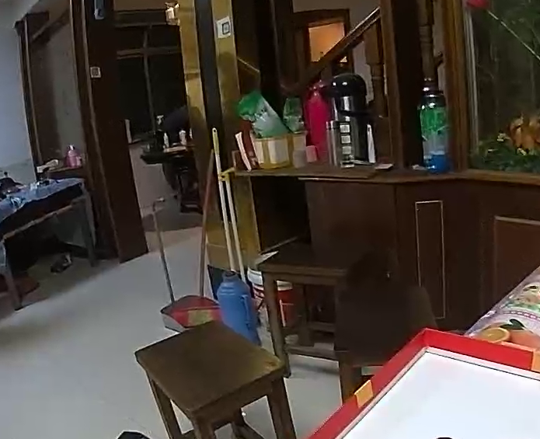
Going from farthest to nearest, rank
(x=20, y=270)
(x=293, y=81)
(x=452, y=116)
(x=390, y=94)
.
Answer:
(x=20, y=270)
(x=293, y=81)
(x=390, y=94)
(x=452, y=116)

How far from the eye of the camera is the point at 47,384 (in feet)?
6.586

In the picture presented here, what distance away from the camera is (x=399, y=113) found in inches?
67.11

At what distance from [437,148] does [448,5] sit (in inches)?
20.53

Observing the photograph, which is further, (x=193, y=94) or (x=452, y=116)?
(x=193, y=94)

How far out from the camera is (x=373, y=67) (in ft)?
6.239

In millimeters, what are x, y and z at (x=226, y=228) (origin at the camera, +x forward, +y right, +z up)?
(2289, -208, -38)

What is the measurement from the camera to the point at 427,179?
1.610m

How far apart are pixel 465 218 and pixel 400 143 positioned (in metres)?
0.371

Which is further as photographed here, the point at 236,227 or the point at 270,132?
the point at 236,227

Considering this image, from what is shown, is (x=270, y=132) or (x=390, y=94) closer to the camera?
(x=390, y=94)

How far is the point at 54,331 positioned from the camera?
2596 millimetres

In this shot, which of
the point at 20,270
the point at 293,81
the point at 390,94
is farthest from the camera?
the point at 20,270

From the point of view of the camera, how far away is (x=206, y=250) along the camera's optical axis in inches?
97.42

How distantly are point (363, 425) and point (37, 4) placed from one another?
188.01 inches

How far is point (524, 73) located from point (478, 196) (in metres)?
0.475

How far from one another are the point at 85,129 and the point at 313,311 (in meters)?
2.542

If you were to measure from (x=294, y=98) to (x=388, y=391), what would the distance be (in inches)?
77.22

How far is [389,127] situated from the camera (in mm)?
1760

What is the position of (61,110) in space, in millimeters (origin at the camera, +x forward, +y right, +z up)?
(4230, -2010, 1084)

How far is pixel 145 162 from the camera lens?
475.3cm

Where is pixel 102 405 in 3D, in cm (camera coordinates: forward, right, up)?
(177.7, -70.9, -71.9)

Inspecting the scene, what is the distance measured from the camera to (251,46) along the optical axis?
2.162m
